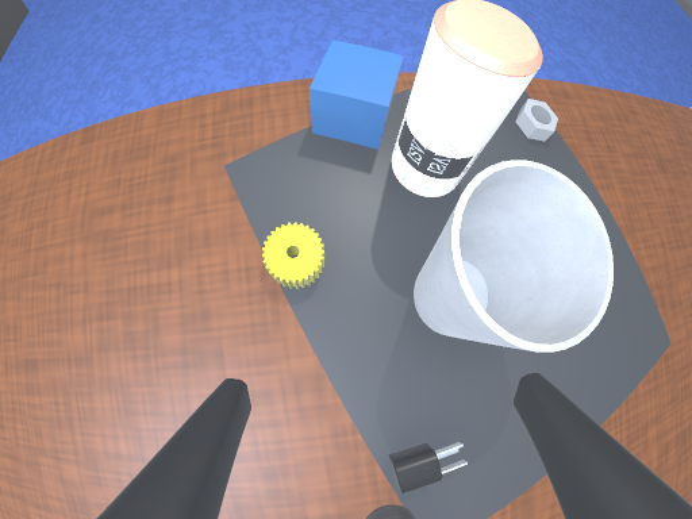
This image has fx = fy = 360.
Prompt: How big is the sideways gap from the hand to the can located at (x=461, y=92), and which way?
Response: right by 38 millimeters

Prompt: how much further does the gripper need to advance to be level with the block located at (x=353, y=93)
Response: 155 millimeters

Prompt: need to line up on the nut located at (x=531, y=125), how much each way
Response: right by 140 millimeters; up by 88 millimeters

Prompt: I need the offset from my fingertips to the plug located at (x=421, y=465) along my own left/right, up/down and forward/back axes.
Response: right by 30 millimeters; down by 101 millimeters; forward by 52 millimeters

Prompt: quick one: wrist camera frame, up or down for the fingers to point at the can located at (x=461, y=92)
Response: up

